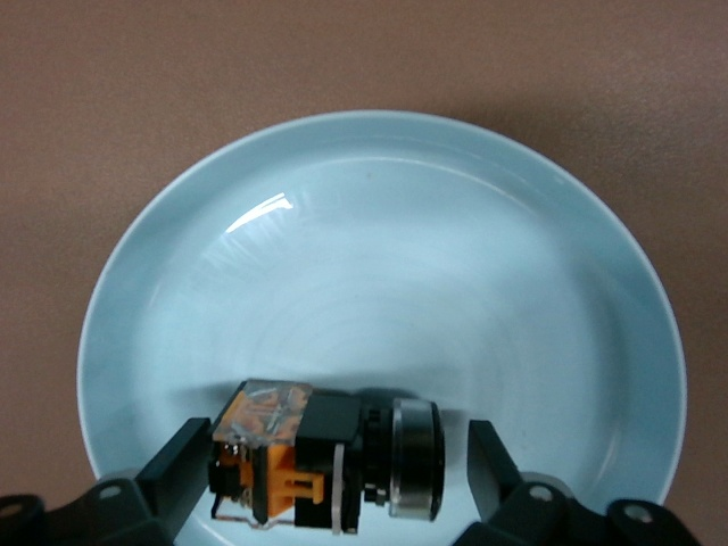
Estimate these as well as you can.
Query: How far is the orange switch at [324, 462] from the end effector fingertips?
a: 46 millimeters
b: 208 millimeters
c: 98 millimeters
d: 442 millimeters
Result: a
